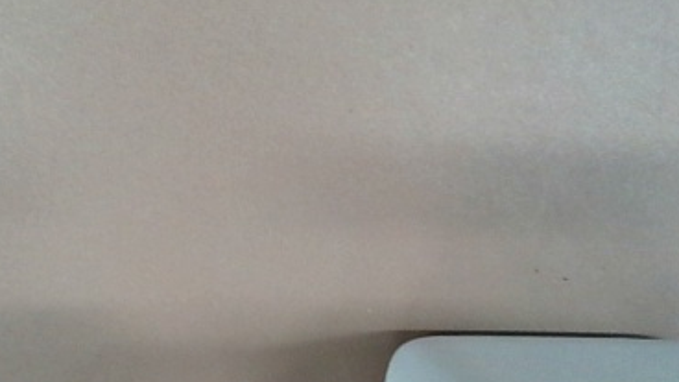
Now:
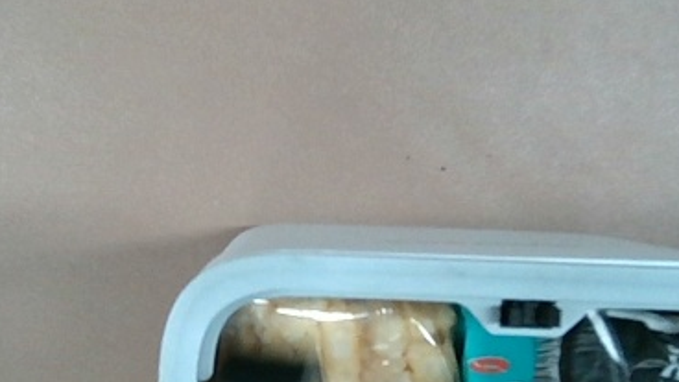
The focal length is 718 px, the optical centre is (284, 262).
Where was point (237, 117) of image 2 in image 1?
[394, 235]
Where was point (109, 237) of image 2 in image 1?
[274, 340]
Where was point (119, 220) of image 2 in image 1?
[283, 326]
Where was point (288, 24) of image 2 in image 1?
[443, 154]
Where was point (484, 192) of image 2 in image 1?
[600, 298]
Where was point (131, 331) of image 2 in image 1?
out of view
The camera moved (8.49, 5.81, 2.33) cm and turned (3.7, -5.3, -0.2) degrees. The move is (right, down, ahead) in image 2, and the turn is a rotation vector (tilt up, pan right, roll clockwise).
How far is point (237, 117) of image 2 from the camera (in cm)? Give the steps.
Same point in image 1: (394, 235)
Lens distortion: small
Without the rotation = (394, 235) rotated by (-3.7, 5.3, 0.2) degrees = (463, 282)
Disparity in x = 463 − 237 = 226 px
Pixels from centre = 463 − 284 = 179 px
Depth = (focal length × move right − pixels from centre × move ahead) ÷ disparity = (718 × 8.49 − 179 × 2.33) ÷ 226 = (6095.82 − 417.07) ÷ 226 = 5678.75 ÷ 226 = 25.1 cm
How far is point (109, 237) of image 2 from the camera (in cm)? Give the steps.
Same point in image 1: (274, 340)
Lens distortion: small
Without the rotation = (274, 340) rotated by (-3.7, 5.3, 0.2) degrees = (340, 388)
Disparity in x = 340 − 109 = 231 px
Pixels from centre = 340 − 284 = 56 px
Depth = (focal length × move right − pixels from centre × move ahead) ÷ disparity = (718 × 8.49 − 56 × 2.33) ÷ 231 = (6095.82 − 130.48) ÷ 231 = 5965.34 ÷ 231 = 25.8 cm
